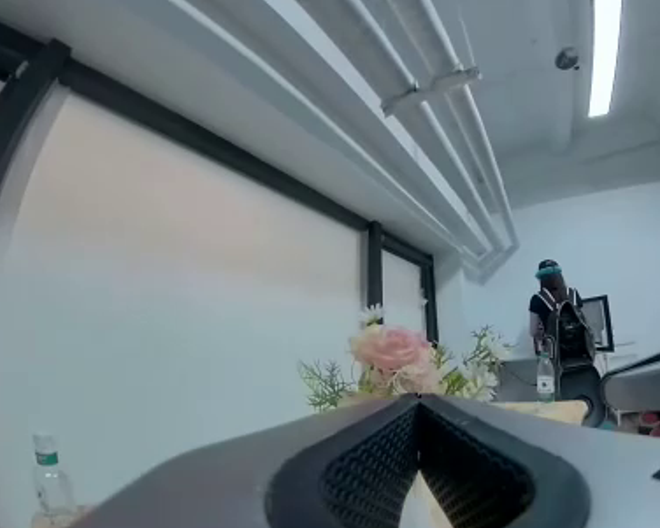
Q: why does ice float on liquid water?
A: Ice is less dense than liquid water because its molecules spread out into an open crystal structure when it freezes.
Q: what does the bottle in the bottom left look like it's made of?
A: It looks like clear glass or clear plastic.
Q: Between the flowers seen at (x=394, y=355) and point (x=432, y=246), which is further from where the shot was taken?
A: point (x=432, y=246)
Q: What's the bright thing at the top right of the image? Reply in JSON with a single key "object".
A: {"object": "ceiling light"}
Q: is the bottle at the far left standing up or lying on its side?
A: It's standing upright.
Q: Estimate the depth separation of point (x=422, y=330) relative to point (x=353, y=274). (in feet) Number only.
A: 1.6
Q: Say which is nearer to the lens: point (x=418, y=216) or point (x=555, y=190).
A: point (x=418, y=216)
